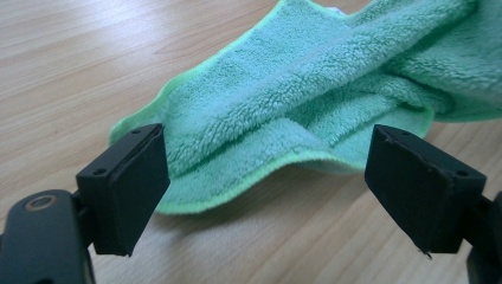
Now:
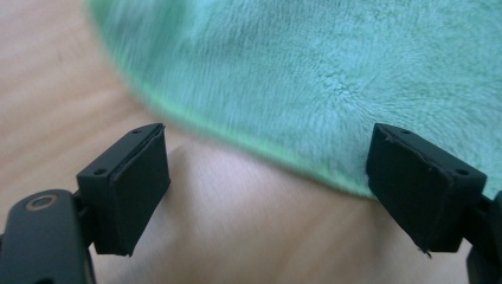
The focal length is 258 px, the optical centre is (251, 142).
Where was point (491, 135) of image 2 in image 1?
hidden
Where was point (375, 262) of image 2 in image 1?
out of view
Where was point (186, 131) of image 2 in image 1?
hidden
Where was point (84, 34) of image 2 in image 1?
[80, 115]
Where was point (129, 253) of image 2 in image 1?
on the gripper
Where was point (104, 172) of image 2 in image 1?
on the gripper
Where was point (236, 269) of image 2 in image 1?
out of view
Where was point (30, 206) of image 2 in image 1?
on the gripper
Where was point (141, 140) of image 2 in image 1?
on the gripper
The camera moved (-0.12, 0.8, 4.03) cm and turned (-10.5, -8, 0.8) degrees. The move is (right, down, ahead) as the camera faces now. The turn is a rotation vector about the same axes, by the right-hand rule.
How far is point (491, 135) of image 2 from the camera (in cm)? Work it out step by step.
Match in image 1: hidden, so can't triangulate
Depth by eye: about 9.5 cm
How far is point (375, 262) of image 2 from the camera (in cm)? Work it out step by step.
Match in image 1: out of view, so can't triangulate
Depth by eye: about 9.3 cm
